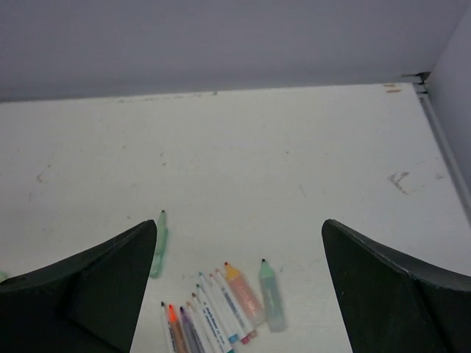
(1) How far is the orange pen at (x=175, y=325) from the end of the gripper fingers? No need to be exact.
Solution: 35 centimetres away.
(2) Current distance from fingertips to the white marker at (x=243, y=319)? No need to be exact.
Solution: Around 32 centimetres to the white marker at (x=243, y=319).
(3) Exercise: find the lateral displacement from the fingertips to the pale green pen at (x=163, y=231). No need to be exact.
Solution: Maybe 13 centimetres left.
(4) How far must I push the gripper forward so the fingertips line up with the pale green pen at (x=163, y=231)? No need to be exact.
Solution: Roughly 17 centimetres.
